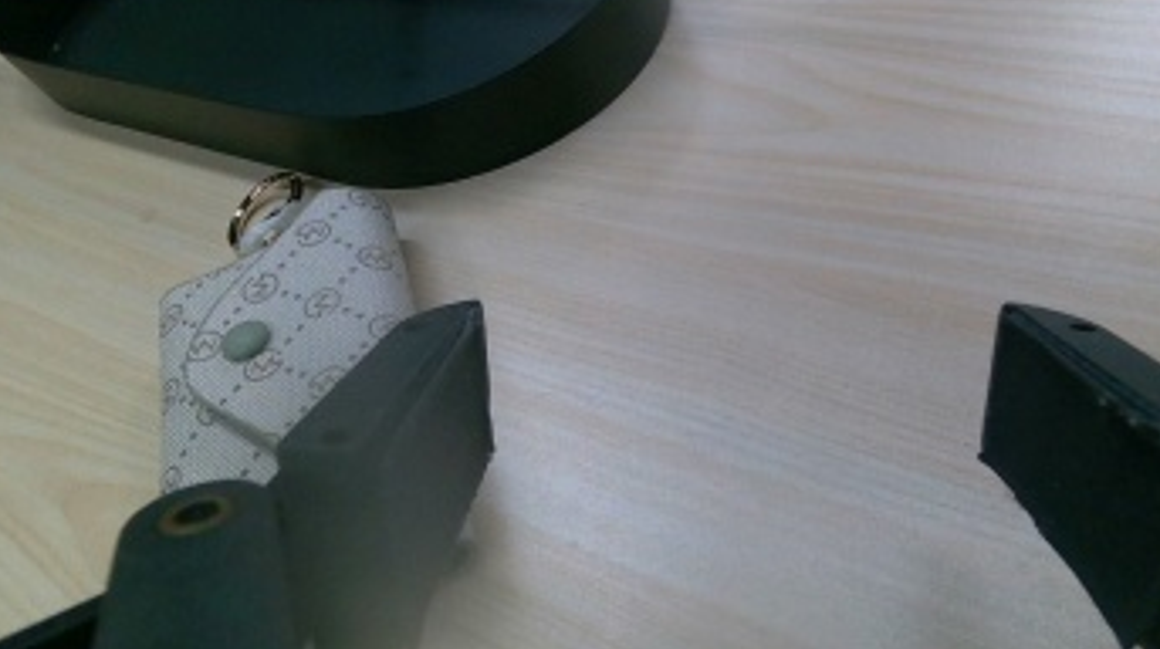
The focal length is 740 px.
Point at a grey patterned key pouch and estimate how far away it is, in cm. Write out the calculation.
Pixel: (272, 326)
Edges: (163, 448), (378, 196)
Size in the image = √((378 - 163)² + (448 - 196)²) = 331 px
True size ≈ 7.7 cm
Distance = focal length × true size / size in the image = 740 × 7.7 / 331 = 17.2 cm
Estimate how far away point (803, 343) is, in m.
0.169
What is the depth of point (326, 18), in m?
0.290
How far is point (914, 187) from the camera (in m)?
0.188
